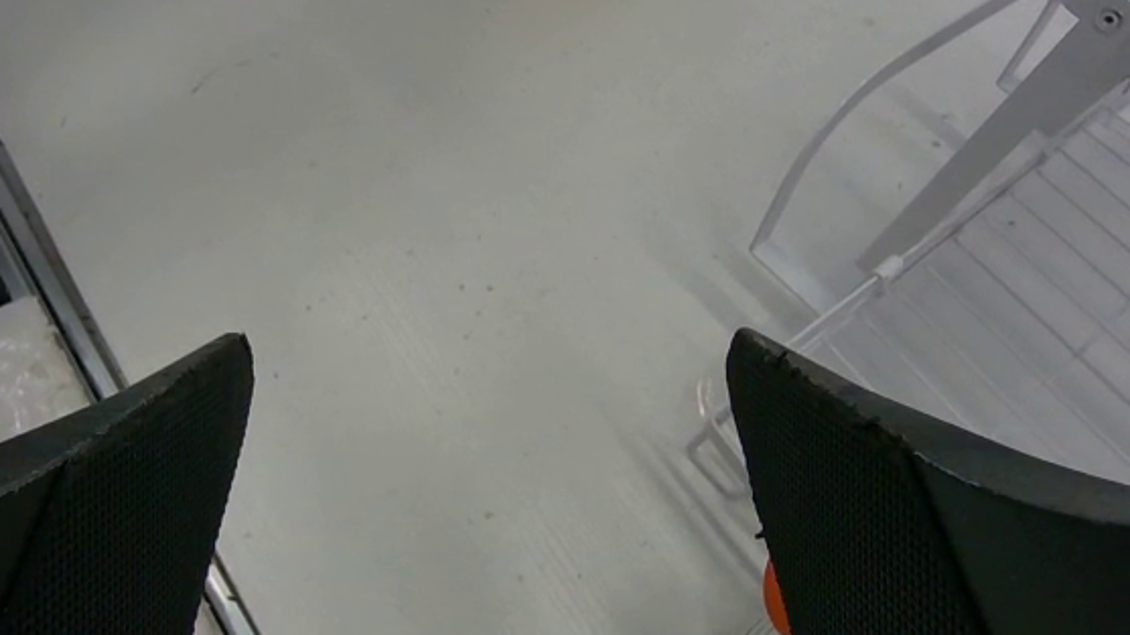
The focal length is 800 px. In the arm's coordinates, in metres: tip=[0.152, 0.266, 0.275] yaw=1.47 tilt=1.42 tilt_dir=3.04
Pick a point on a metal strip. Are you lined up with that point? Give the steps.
Metal strip: pixel (1, 207)
Going straight down, the gripper lands at: (471, 567)
Gap right in the picture ≈ -0.279 m
Gap up in the picture ≈ 0.191 m
Picture right, in the arm's axes = (cos(yaw), sin(yaw)) = (cos(1.47), sin(1.47)) = (0.101, 0.995)
Picture up, in the arm's axes = (-sin(yaw), cos(yaw)) = (-0.995, 0.101)
Move = gap right × picture right + gap up × picture up = -0.279 × (0.101, 0.995) + 0.191 × (-0.995, 0.101) = (-0.218, -0.258) m
Goal = tip + move = (0.152, 0.266) + (-0.218, -0.258) = (-0.066, 0.008) m
Distance to move = √((-0.218)² + (-0.258)²) = 0.338 m
Lined up (within 0.02 m)? 0.338 ≥ 0.02, so no
